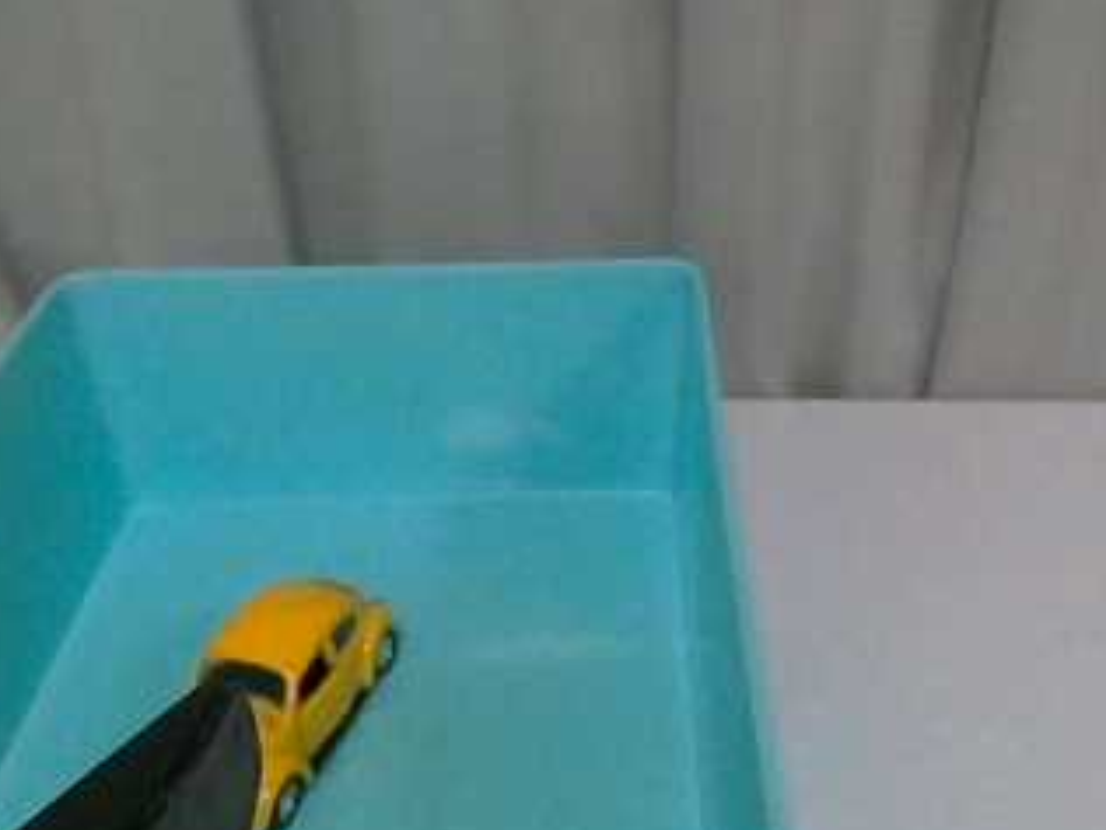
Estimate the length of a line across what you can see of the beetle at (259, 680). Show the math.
Actual size ~ 4.8 cm
Edge pixels: (207, 645), (341, 734)
Apparent size = sqrt((341 - 207)**2 + (734 - 645)**2) = 161 px
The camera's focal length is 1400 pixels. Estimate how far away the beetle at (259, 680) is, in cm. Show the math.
Depth = focal length * actual size / apparent size = 1400 * 4.8 / 161 = 41.7 cm
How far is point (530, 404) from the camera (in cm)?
51.8
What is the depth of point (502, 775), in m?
0.426
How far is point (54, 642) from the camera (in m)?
0.472
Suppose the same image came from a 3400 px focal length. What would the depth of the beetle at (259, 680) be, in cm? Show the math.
Depth = focal length * actual size / apparent size = 3400 * 4.8 / 161 = 101.4 cm
